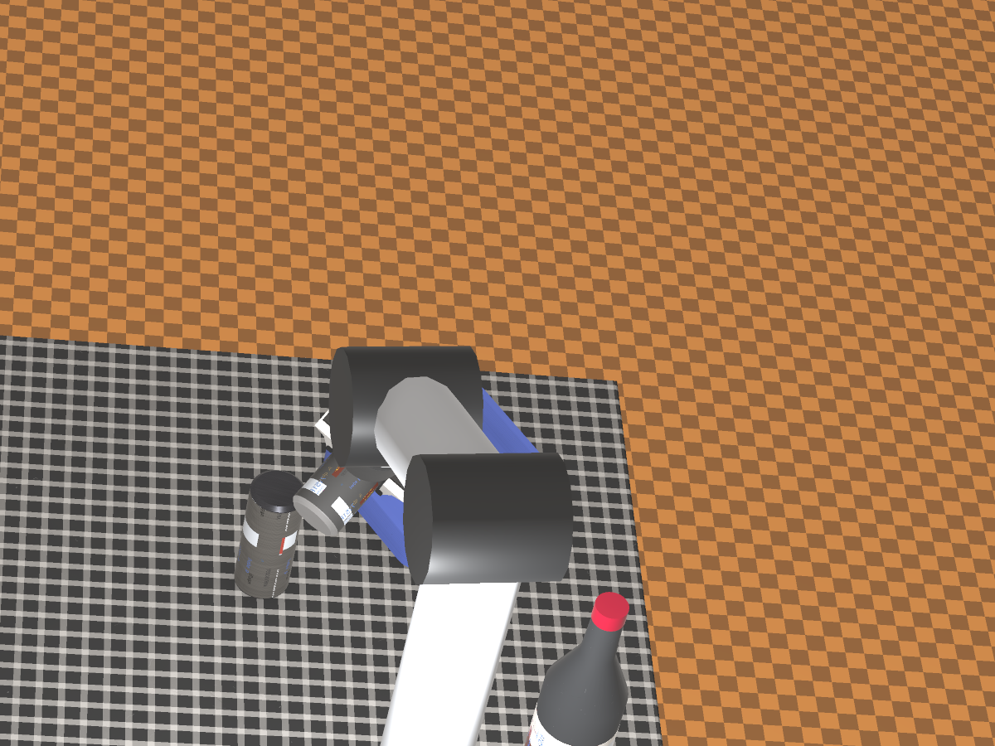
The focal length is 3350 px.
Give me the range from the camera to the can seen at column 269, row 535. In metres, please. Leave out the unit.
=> 3.14
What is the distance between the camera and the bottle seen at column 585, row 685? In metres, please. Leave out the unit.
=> 2.92
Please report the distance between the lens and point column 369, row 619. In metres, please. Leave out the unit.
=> 3.22
